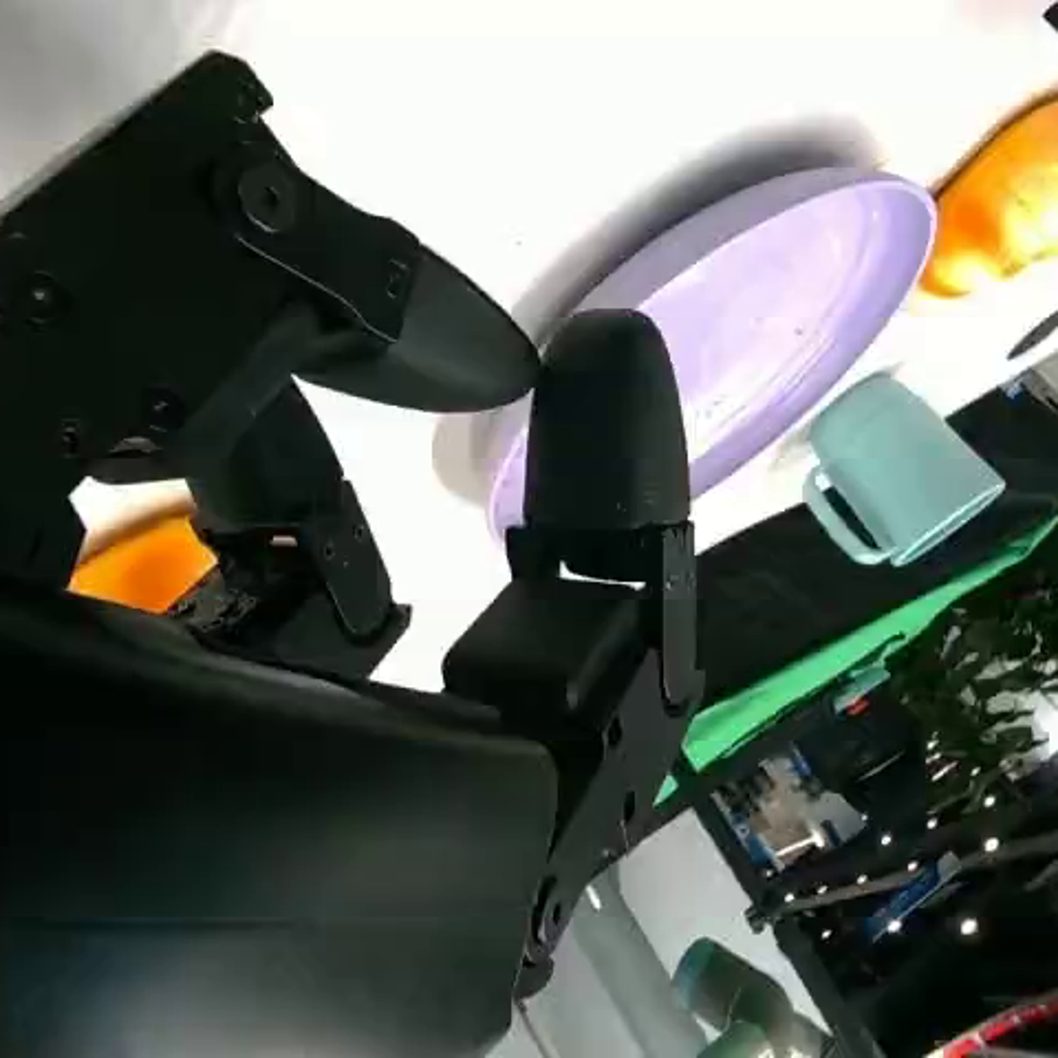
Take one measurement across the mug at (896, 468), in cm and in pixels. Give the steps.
Real size ≈ 9.7 cm
Edges: (829, 536), (944, 420)
Apparent size = √((944 - 829)² + (536 - 420)²) = 163 px
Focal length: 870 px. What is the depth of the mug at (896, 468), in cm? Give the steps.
Depth = focal length · real size / apparent size = 870 · 9.7 / 163 = 51.8 cm
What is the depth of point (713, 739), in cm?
96.2
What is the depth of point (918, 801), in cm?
359.1
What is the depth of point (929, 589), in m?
1.040
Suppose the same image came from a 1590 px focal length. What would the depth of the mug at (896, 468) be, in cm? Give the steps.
Depth = focal length · real size / apparent size = 1590 · 9.7 / 163 = 94.6 cm
